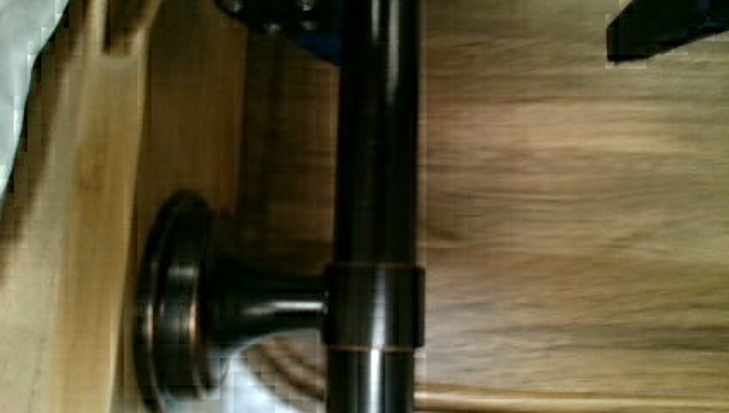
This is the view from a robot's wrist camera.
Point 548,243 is 0 mm above the table.
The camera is 204 mm above the table.
